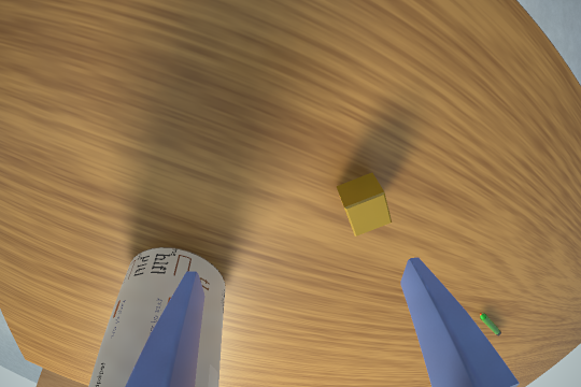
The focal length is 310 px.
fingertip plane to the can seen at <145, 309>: 1.2 centimeters
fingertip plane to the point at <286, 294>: 6.9 centimeters
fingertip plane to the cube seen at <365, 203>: 4.7 centimeters
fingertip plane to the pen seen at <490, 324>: 6.6 centimeters
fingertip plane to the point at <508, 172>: 7.3 centimeters
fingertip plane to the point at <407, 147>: 7.1 centimeters
